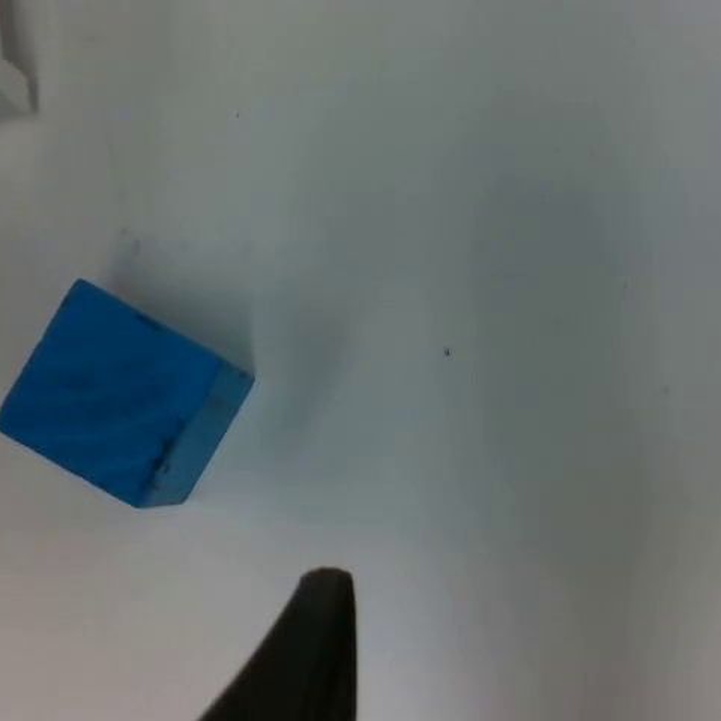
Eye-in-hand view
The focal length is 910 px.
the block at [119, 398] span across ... 2.6 inches.
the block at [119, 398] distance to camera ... 10.3 inches.
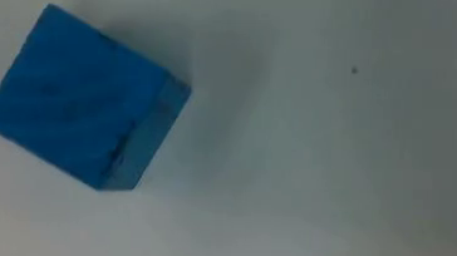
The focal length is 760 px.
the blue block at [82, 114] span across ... 2.5 inches.
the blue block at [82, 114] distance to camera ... 10.3 inches.
